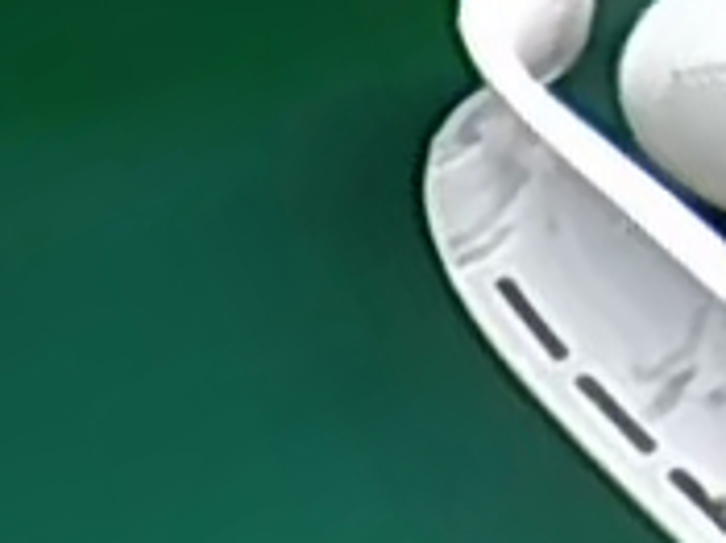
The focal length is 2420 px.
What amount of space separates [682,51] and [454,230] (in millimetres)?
61

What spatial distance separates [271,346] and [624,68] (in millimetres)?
100

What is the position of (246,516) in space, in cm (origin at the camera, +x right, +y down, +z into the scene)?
(-2.2, 4.6, 45.7)

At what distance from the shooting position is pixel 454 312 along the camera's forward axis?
1.620 ft

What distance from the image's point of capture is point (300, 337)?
496 mm

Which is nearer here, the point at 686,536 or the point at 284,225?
the point at 686,536

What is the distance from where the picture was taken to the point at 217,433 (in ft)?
1.556

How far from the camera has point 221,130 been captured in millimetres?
600

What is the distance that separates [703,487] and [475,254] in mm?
74

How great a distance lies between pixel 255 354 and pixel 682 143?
3.97 inches

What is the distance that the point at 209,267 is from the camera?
527 millimetres

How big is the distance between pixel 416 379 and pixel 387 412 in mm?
10

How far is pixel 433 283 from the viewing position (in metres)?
0.501

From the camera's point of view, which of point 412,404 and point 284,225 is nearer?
point 412,404

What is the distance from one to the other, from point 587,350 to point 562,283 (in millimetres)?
17

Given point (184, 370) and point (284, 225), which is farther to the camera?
point (284, 225)

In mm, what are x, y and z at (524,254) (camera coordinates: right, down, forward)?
(32, -3, 496)

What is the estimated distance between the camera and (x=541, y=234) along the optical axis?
19.54 inches

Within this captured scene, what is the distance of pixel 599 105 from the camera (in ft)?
1.759

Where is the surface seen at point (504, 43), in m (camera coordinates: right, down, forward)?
(0.028, -0.046, 0.492)

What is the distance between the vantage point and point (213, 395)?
0.483m
